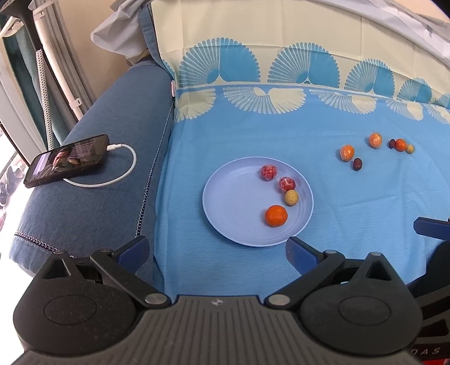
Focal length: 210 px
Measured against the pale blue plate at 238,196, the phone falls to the left in the image.
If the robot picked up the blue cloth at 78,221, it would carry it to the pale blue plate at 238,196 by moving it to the right in the frame.
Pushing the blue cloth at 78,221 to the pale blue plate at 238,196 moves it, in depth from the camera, farther
